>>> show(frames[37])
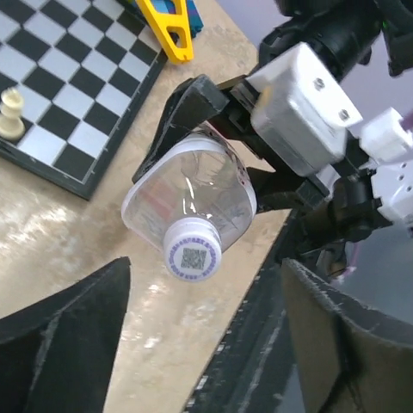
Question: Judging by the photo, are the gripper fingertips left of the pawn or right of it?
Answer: right

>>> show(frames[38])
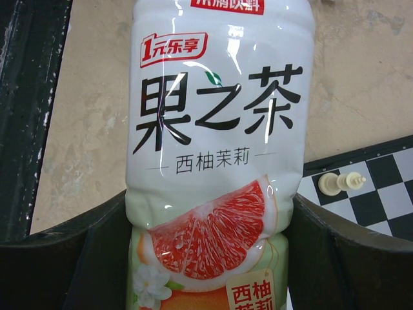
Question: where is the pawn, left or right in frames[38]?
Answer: right

